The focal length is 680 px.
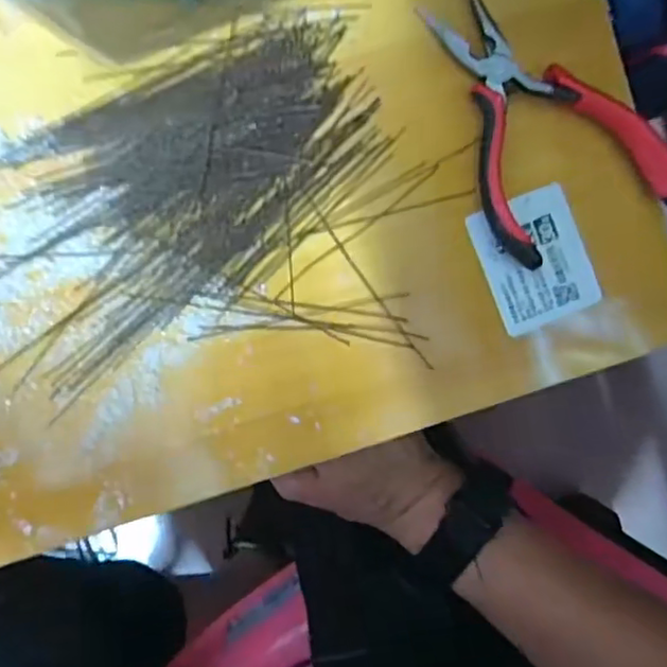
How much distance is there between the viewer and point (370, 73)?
0.301 metres

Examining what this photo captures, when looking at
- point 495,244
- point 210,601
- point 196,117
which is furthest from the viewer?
point 210,601

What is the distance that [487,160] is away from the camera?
0.302 m

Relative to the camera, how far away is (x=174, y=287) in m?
0.292

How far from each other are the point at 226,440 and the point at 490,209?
155 mm

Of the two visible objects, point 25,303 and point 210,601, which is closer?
point 25,303

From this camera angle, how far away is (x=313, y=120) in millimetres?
295

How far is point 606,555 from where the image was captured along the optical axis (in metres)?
0.484

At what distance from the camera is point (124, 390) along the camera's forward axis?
0.292 meters

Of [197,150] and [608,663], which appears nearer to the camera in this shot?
[197,150]

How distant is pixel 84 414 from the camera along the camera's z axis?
0.953ft

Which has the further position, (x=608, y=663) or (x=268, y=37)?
(x=608, y=663)

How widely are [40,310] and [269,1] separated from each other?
16.7 cm

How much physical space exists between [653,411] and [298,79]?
77.9cm

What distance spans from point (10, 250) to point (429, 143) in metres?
0.190

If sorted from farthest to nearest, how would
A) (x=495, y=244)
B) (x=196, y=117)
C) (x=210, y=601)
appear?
(x=210, y=601) > (x=495, y=244) > (x=196, y=117)

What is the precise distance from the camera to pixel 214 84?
0.932 ft

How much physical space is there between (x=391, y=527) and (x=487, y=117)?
8.27 inches

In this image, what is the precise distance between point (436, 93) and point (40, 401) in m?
0.221

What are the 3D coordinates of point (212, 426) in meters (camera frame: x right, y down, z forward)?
(-0.052, 0.040, 0.296)

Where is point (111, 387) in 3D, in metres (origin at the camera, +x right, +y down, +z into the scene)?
(-0.095, 0.023, 0.291)

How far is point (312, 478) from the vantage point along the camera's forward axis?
1.095ft

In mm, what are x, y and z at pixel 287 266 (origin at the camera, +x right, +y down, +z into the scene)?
(-20, -30, 300)
